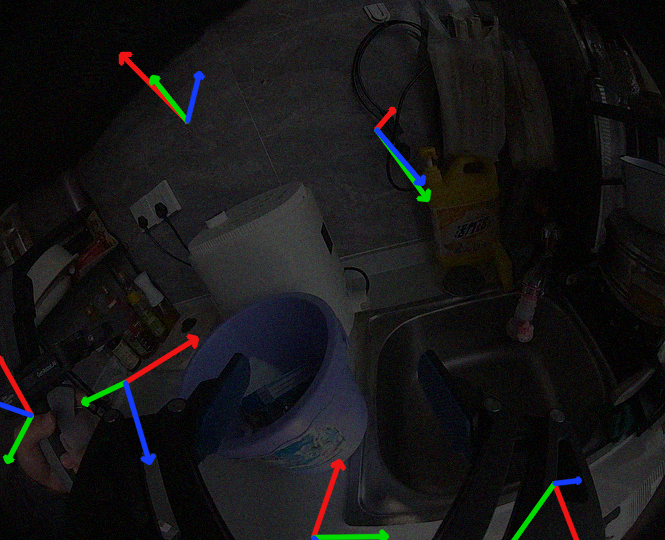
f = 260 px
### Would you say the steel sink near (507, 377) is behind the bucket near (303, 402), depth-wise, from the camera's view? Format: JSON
{"value": true}

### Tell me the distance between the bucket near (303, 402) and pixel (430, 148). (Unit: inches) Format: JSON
{"value_in": 16.1}

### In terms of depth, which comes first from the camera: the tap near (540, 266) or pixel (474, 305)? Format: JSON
{"value": "tap near (540, 266)"}

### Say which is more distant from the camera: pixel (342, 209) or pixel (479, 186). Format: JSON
{"value": "pixel (342, 209)"}

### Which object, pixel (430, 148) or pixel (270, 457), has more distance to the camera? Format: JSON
{"value": "pixel (430, 148)"}

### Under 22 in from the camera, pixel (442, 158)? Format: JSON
{"value": true}

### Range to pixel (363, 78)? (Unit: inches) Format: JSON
{"value_in": 13.5}

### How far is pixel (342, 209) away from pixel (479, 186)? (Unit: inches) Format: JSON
{"value_in": 10.8}

